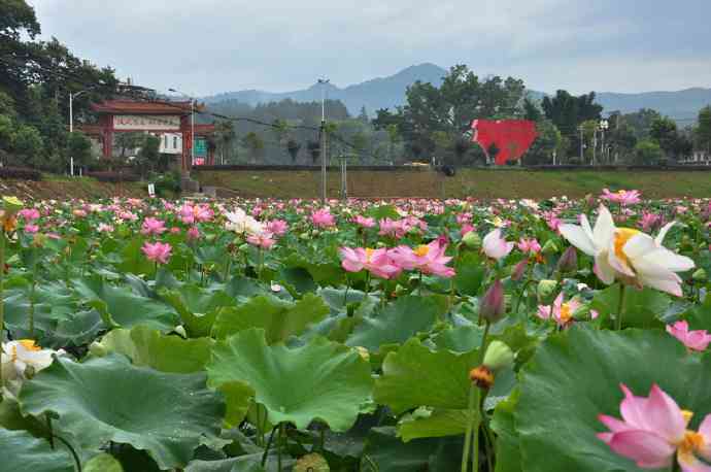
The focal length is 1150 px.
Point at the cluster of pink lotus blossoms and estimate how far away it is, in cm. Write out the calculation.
Pixel: (399, 260)
Edge pixels: (342, 260), (450, 260)
Apparent span = 450 - 342 = 108 px
Physical span ~ 30.0 cm
Depth = focal length * physical span / apparent span = 1150 * 30.0 / 108 = 319.4 cm
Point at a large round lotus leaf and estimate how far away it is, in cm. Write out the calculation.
Pixel: (127, 407)
Edge pixels: (22, 389), (219, 424)
Apparent span = sqrt((219 - 22)**2 + (424 - 389)**2) = 200 px
Physical span ~ 50.8 cm
Depth = focal length * physical span / apparent span = 1150 * 50.8 / 200 = 292.1 cm
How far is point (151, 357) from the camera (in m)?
3.056
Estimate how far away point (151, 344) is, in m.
3.047
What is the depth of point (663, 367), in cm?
283.0
